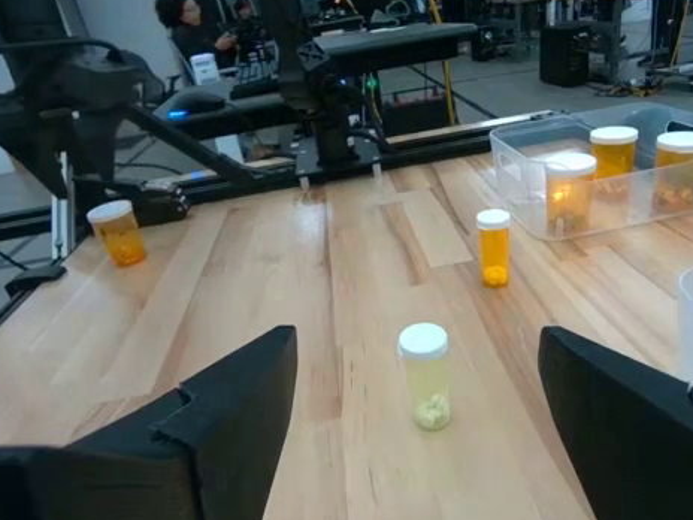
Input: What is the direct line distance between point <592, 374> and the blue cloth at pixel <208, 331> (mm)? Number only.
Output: no blue cloth visible
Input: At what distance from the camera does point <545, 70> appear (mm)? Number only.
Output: 4404
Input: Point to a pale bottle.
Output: <424, 374>
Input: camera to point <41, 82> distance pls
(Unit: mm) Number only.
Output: 467
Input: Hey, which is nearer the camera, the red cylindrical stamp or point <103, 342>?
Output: not in view
